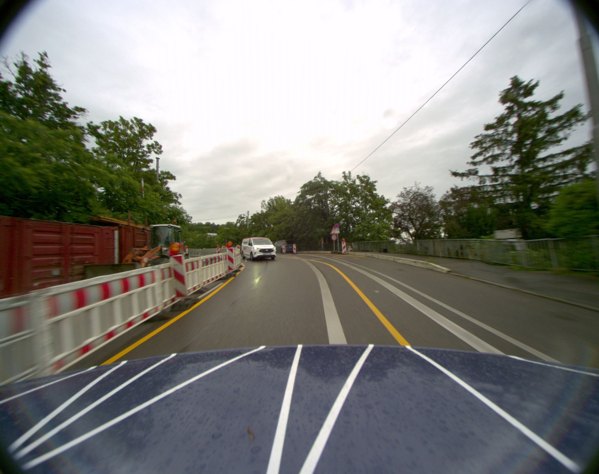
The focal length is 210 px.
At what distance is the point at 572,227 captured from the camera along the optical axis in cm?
584

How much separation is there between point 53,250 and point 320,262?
39.2 ft

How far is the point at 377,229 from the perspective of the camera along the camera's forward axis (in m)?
23.0

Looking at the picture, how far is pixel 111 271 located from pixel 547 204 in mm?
23726

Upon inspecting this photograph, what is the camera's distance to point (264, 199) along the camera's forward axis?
169ft

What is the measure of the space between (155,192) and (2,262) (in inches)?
507

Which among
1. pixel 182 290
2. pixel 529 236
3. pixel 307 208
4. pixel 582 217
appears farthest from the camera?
pixel 307 208

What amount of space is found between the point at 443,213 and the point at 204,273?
596 inches

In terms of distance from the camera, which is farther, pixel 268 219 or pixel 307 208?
pixel 268 219

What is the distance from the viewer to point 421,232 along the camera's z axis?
44.7ft

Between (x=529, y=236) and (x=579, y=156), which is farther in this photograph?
(x=529, y=236)

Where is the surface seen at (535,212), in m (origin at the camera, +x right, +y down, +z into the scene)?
(15.43, -1.78, 13.84)

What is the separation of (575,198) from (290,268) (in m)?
10.8

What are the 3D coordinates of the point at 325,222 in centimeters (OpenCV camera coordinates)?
(328, -218, 2798)

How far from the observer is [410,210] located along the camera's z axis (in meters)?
14.9

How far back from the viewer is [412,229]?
14.4m

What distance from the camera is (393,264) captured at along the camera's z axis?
11.5 metres

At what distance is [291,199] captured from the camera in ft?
161

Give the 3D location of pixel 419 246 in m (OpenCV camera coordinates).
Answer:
(8.48, 0.53, 15.05)

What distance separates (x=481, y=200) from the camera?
14471 millimetres

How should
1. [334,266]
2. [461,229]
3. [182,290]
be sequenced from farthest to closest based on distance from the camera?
[461,229], [334,266], [182,290]

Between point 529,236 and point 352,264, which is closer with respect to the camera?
point 352,264

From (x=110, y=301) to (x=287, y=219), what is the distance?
1208 inches
